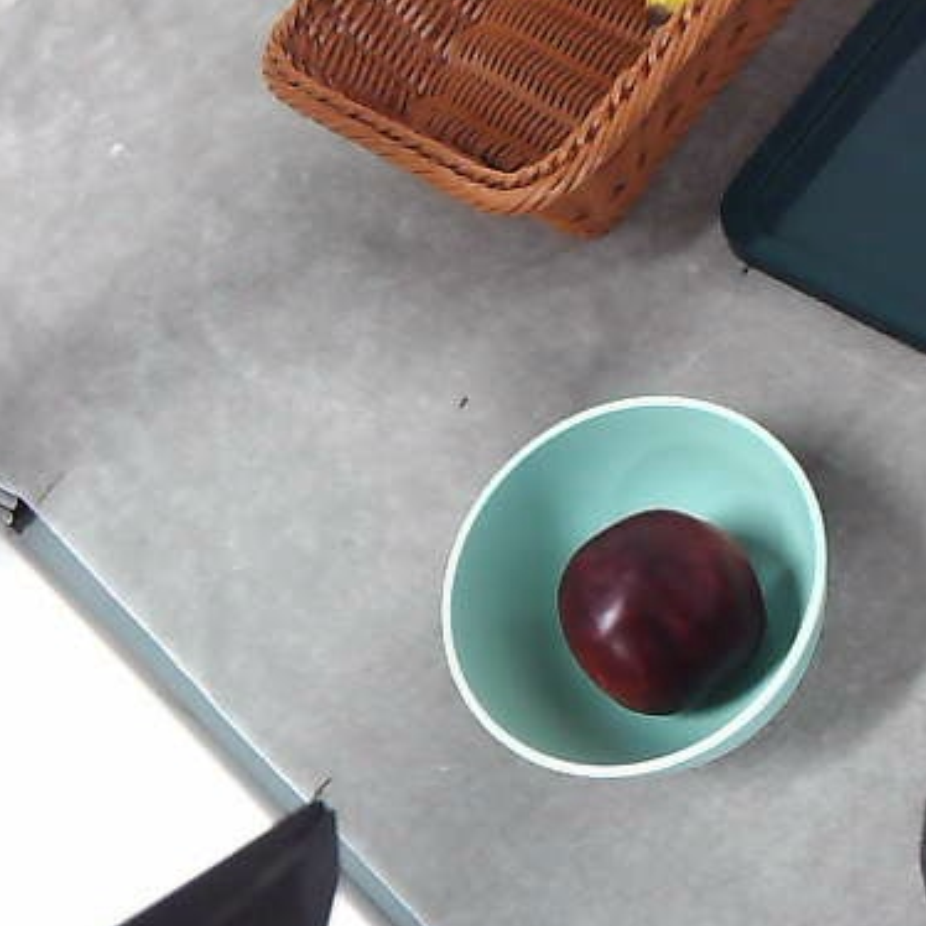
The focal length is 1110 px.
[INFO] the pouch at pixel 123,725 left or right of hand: can't see any pouch
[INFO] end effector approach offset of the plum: 0.186 meters
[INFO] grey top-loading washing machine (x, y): not visible
